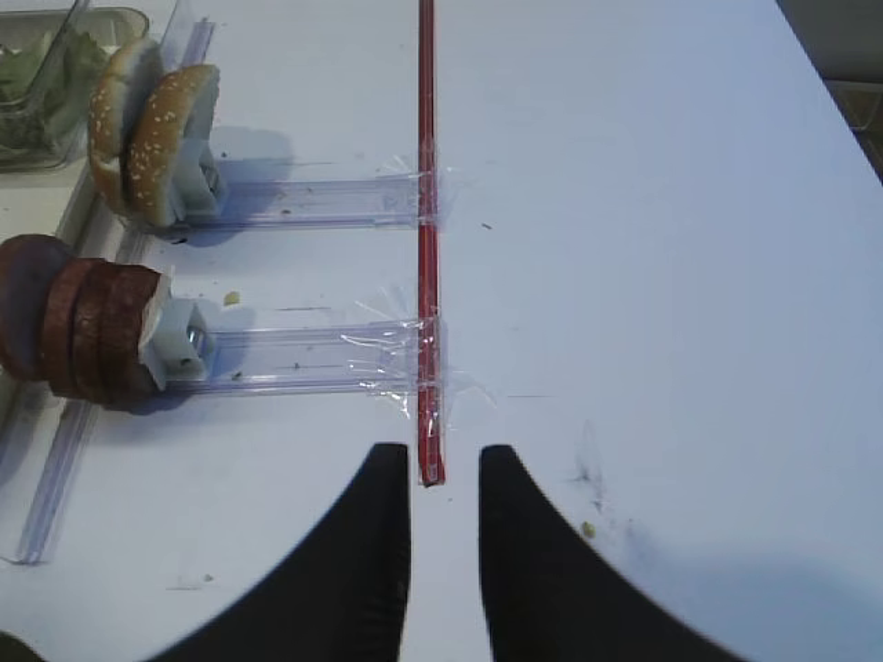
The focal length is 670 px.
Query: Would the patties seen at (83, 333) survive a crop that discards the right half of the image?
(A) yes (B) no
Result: A
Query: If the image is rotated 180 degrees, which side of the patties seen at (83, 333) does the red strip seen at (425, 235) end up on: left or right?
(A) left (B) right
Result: A
